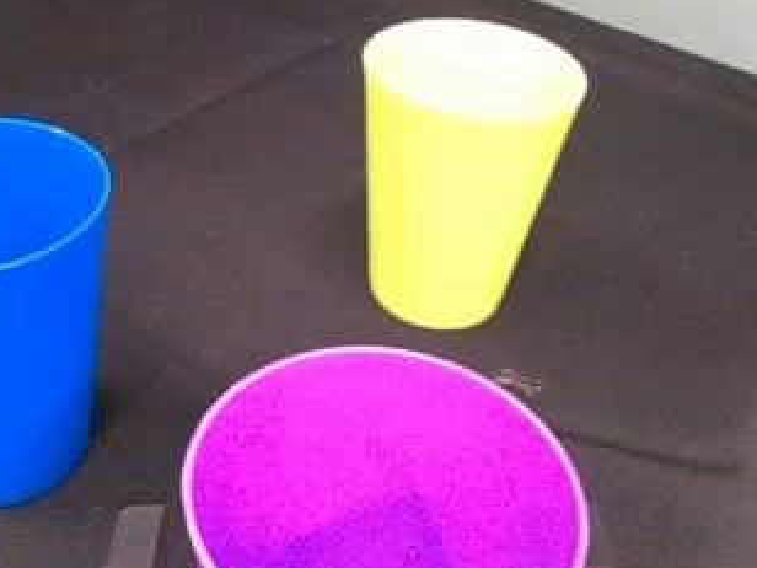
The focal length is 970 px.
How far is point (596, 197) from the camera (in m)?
0.38
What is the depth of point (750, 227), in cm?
36.4
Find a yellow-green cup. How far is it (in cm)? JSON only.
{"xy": [451, 136], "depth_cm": 25.7}
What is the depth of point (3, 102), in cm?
41.1
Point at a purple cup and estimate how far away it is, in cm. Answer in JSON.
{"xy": [392, 524], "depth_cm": 19.6}
